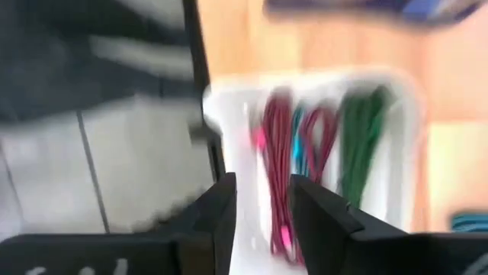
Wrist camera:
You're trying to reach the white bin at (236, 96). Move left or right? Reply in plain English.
To center on the white bin at (236, 96), the arm must translate left.
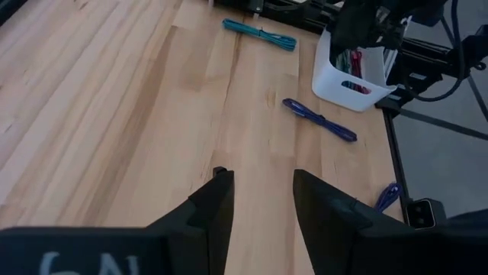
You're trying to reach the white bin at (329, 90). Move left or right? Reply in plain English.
To center on the white bin at (329, 90), the arm must translate right.
